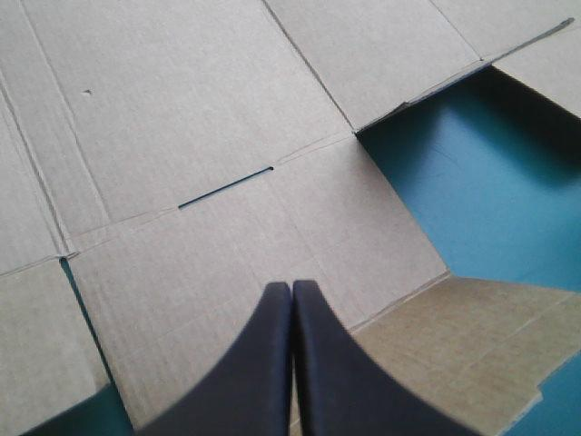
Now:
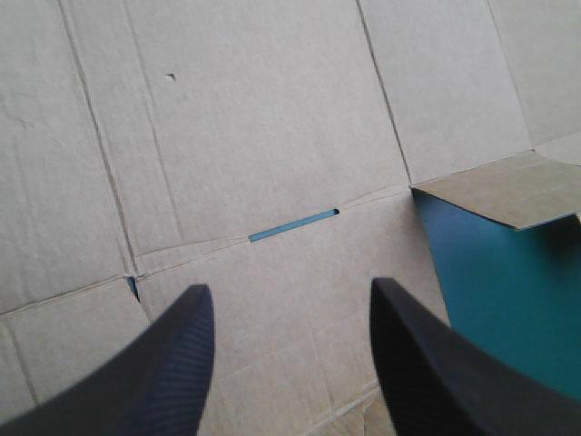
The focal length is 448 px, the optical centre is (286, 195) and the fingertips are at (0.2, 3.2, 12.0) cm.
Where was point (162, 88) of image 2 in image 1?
[80, 102]
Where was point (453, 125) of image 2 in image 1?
[383, 64]
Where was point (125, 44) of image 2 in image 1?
[46, 78]
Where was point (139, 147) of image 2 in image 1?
[63, 151]
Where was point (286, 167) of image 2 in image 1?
[208, 140]
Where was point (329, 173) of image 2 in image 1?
[257, 136]
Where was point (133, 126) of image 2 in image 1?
[57, 136]
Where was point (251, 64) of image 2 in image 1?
[160, 66]
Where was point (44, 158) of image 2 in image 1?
out of view
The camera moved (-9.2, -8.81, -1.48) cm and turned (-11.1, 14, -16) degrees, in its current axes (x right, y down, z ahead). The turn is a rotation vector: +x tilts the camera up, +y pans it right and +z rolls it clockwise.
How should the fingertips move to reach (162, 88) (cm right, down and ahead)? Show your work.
In image 1: (80, 102)
Lens distortion: small
Without the rotation = (80, 102) rotated by (11.1, -14, 16) degrees = (-38, -103)
Parallax in x = -38 - 162 = -200 px
Pixels from centre = -38 - 286 = -324 px
Depth = (focal length * move right - pixels from centre * move ahead) / parallax = (448 * (-9.2) - (-324) * (-1.48)) / (-200) = (-4121.6 - 479.52) / (-200) = -4601.12 / (-200) = 23.0 cm
Right of the camera = (x - centre x) * depth / focal length = (162 - 286) * 23.0 / 448 = -6.4 cm
Down from the camera = (y - centre y) * depth / focal length = (88 - 195) * 23.0 / 448 = -5.5 cm
Offset = (right, down, depth) - fingertips = (-6.4, -5.5, 23.0) - (0.2, 3.2, 12.0) = (-6.6, -8.7, 11.0) cm
Between the fingers? no
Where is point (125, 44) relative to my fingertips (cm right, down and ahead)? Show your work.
In image 1: (46, 78)
Lens distortion: small
Without the rotation = (46, 78) rotated by (11.1, -14, 16) degrees = (-82, -154)
Parallax in x = -82 - 125 = -207 px
Pixels from centre = -82 - 286 = -368 px
Depth = (focal length * move right - pixels from centre * move ahead) / parallax = (448 * (-9.2) - (-368) * (-1.48)) / (-207) = (-4121.6 - 544.64) / (-207) = -4666.24 / (-207) = 22.5 cm
Right of the camera = (x - centre x) * depth / focal length = (125 - 286) * 22.5 / 448 = -8.1 cm
Down from the camera = (y - centre y) * depth / focal length = (44 - 195) * 22.5 / 448 = -7.6 cm
Offset = (right, down, depth) - fingertips = (-8.1, -7.6, 22.5) - (0.2, 3.2, 12.0) = (-8.3, -10.8, 10.5) cm
Between the fingers? no
